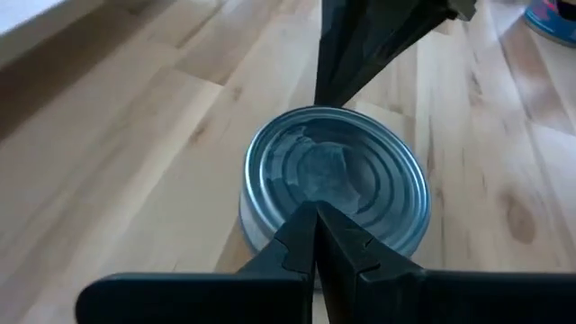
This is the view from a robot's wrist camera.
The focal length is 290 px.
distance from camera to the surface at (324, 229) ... 3.3 inches
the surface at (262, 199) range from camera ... 4.1 inches
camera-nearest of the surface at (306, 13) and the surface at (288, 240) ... the surface at (288, 240)
